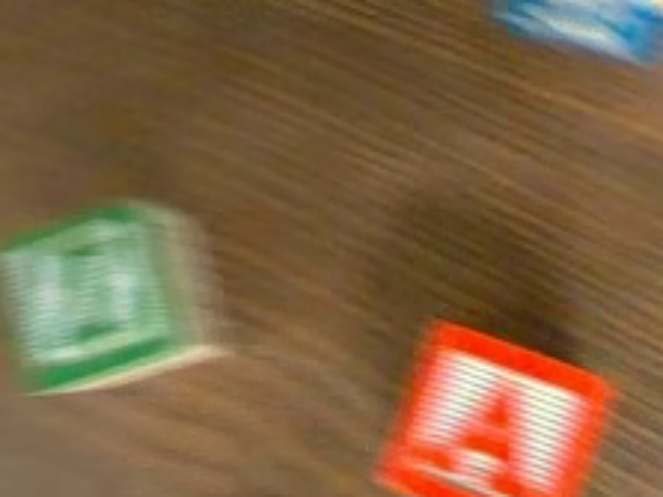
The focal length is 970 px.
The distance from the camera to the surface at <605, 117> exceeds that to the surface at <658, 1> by 1.2 in.
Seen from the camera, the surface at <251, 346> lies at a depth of 8.0 in.
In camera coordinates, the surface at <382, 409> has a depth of 7.8 in.
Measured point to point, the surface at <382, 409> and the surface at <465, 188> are 1.9 in apart.
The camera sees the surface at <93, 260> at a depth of 7.0 in.
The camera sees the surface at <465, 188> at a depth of 7.9 in.
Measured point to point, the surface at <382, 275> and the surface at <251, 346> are 1.2 in apart.
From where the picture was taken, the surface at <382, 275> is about 7.9 in away.
